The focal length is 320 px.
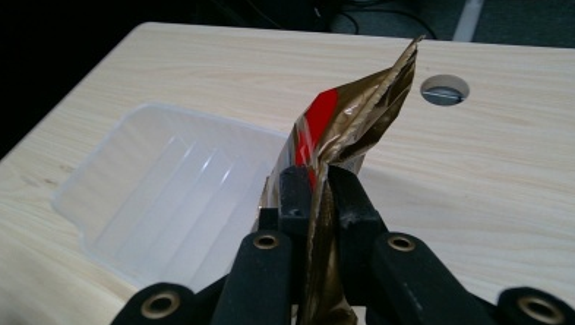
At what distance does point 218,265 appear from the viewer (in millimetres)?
289

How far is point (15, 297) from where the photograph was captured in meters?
0.323

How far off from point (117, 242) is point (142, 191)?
0.057m

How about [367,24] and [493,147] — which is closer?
[493,147]

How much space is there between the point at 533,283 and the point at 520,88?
198 mm

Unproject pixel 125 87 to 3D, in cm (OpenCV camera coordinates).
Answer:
(-25.1, -11.6, 48.7)

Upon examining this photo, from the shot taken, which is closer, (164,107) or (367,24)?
(164,107)

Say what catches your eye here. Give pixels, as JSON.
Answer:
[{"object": "foil", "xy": [354, 116]}]

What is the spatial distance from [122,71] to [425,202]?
491mm

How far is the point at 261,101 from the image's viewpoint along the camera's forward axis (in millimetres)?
401

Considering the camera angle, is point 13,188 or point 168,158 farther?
point 13,188

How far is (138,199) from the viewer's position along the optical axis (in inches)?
13.30

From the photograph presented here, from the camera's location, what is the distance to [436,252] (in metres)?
0.258

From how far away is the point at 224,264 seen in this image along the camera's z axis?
0.289m

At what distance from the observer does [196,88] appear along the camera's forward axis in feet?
1.460

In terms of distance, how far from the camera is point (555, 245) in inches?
9.51

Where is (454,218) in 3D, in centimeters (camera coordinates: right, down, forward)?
(14.1, 4.8, 26.9)

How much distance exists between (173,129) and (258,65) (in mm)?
160
